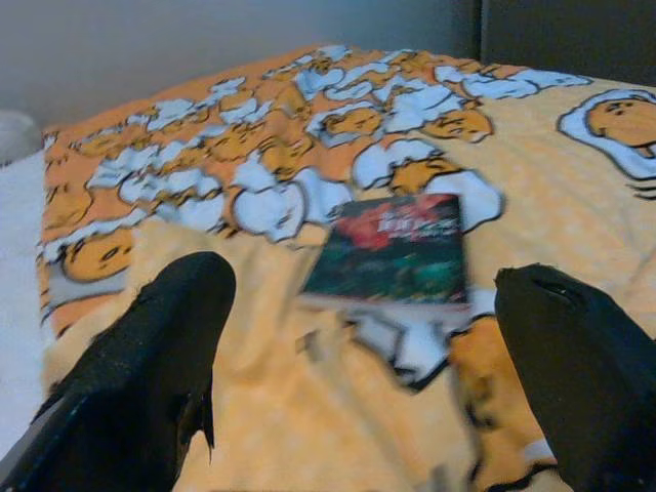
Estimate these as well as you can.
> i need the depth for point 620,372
around 6.2 centimeters
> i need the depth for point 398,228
around 41.3 centimeters
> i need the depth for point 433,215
around 42.3 centimeters
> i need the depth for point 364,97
around 78.1 centimeters
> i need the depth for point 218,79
around 114.6 centimeters
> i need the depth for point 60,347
around 34.0 centimeters
